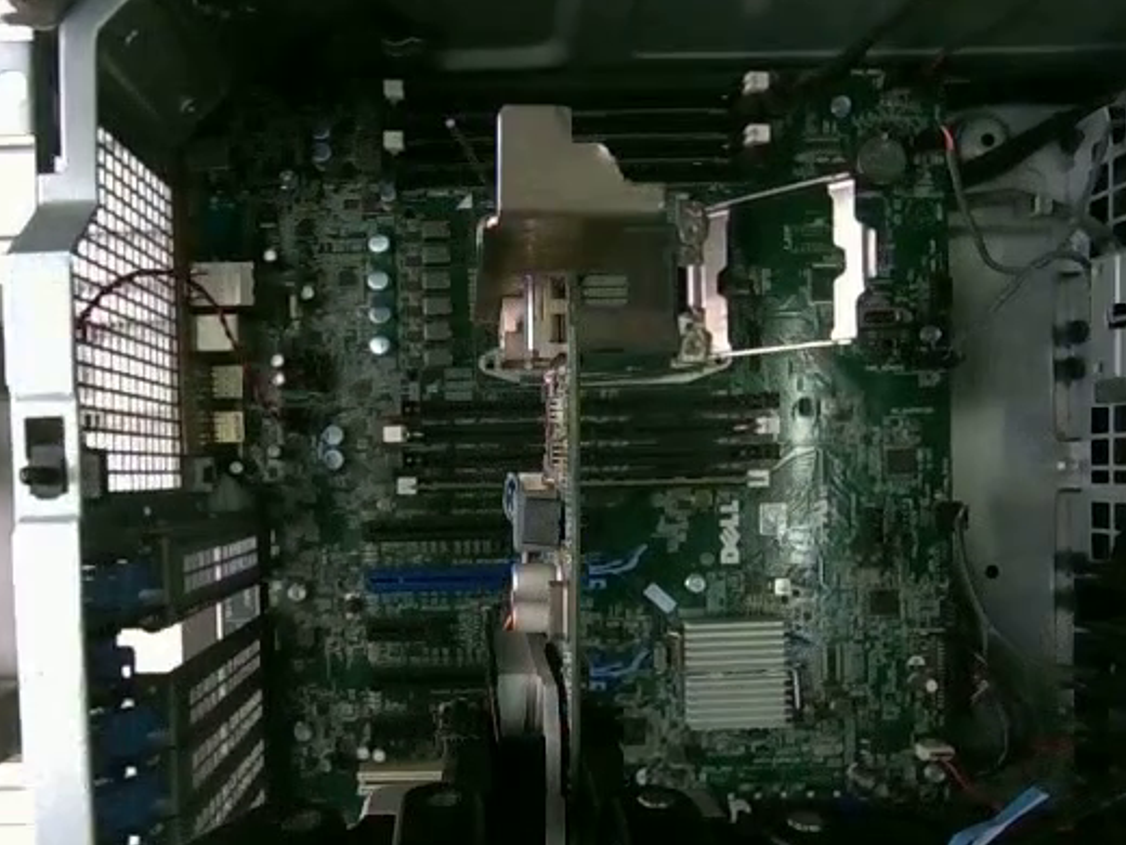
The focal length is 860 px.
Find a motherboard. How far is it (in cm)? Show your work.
Pixel: (761, 542)
Edges: (232, 453), (947, 436)
Span in pixels = √((947 − 232)² + (453 − 436)²) = 715 px
True span ≈ 29.4 cm
Distance from the camera = focal length × true span ÷ span in pixels = 860 × 29.4 ÷ 715 = 35.4 cm
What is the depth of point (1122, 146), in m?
0.34
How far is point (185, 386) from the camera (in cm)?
31.7
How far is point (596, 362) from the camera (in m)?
0.35
